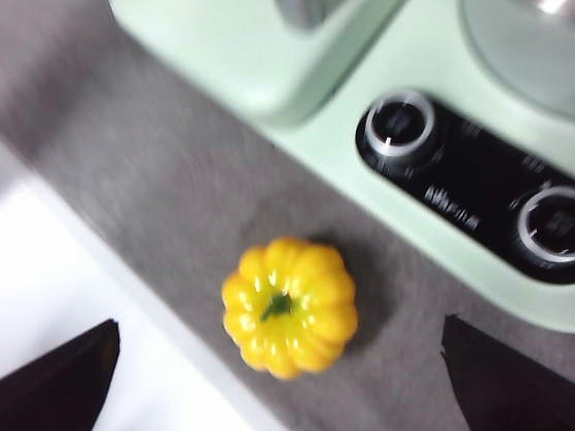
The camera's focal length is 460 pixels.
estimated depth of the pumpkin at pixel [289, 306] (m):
0.266
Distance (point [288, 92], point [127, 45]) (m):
0.224
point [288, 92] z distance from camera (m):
0.246
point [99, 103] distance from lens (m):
0.400
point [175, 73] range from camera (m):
0.379
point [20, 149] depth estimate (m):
0.422
